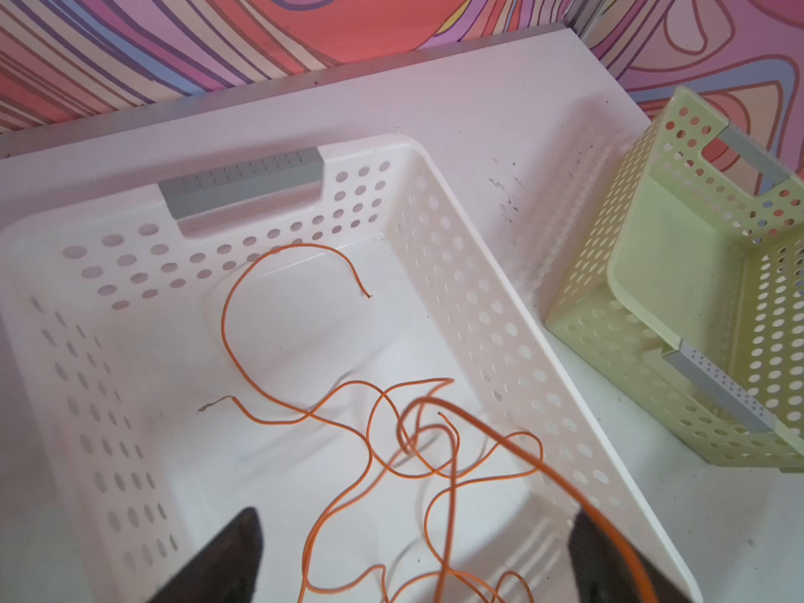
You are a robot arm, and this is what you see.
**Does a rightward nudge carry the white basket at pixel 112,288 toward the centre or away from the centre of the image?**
toward the centre

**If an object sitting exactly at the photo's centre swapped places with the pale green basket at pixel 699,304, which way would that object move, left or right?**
right

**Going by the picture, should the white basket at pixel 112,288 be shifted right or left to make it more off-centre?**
left

